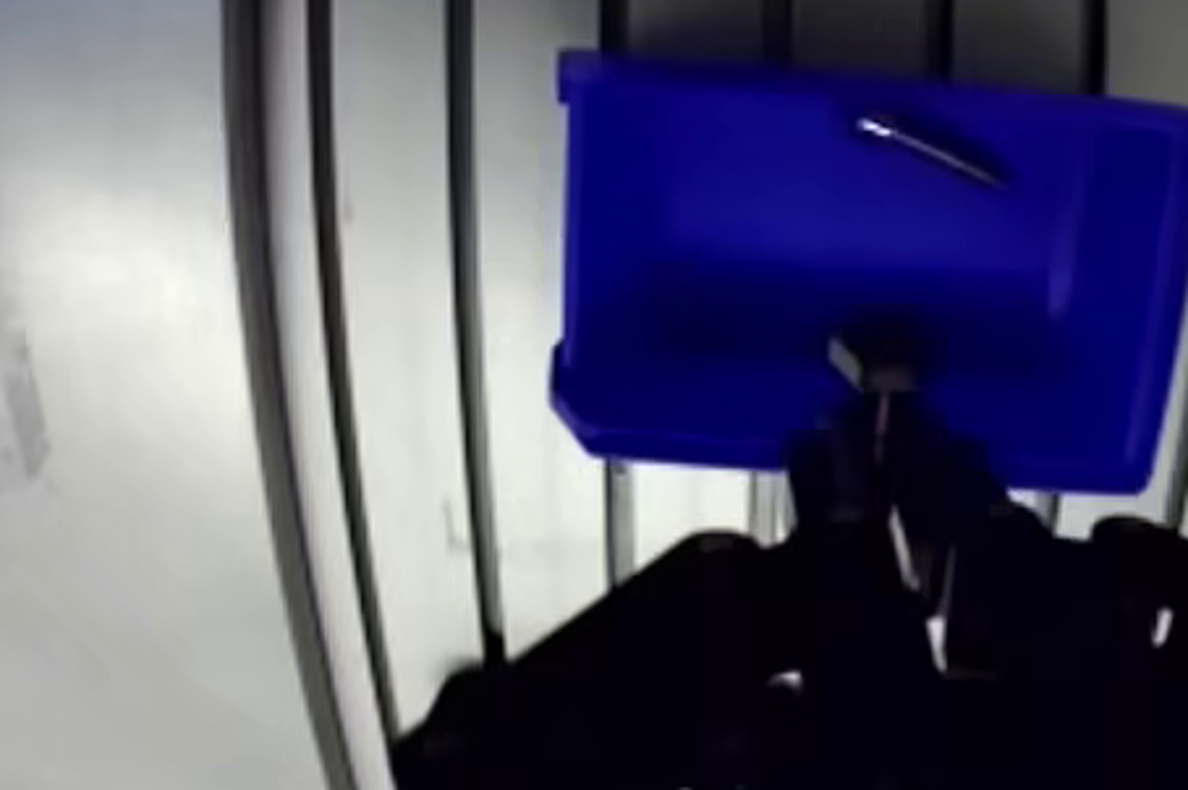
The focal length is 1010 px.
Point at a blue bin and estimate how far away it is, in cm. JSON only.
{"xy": [765, 226], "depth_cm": 31.0}
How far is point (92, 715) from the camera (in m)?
0.388
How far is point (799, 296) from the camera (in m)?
0.315
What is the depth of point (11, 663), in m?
0.384
